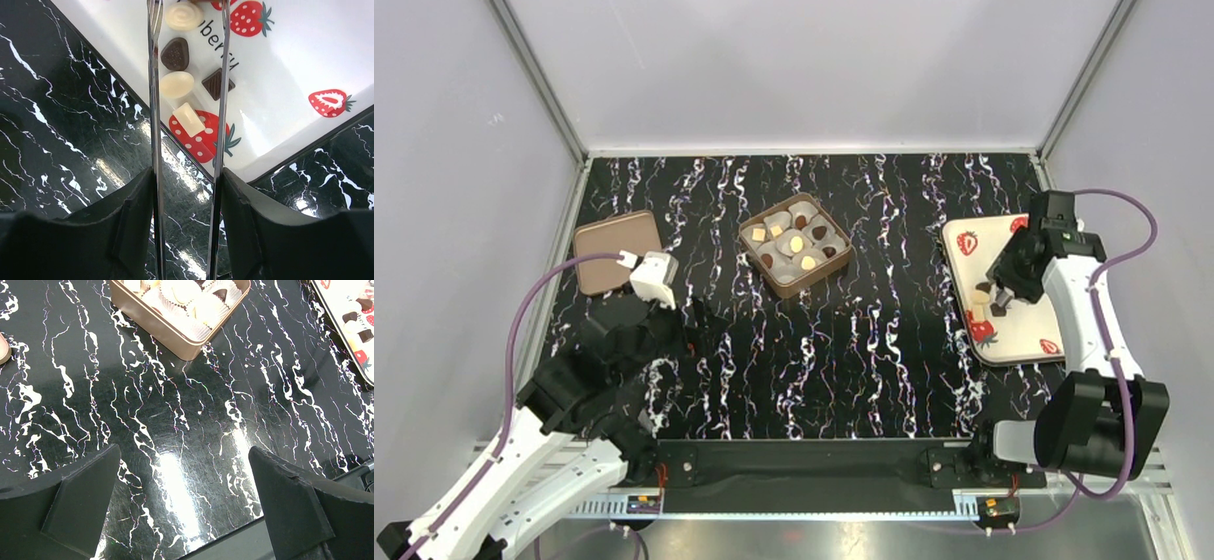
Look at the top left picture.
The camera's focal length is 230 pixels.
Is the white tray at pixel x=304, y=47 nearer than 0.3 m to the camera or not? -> yes
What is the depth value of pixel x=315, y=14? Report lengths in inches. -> 8.5 in
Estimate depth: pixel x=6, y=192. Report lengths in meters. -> 0.357 m
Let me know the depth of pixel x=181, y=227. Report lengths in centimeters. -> 33.8 cm
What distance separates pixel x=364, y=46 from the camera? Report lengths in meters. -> 0.219 m
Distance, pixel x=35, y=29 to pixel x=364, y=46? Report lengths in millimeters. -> 348 mm
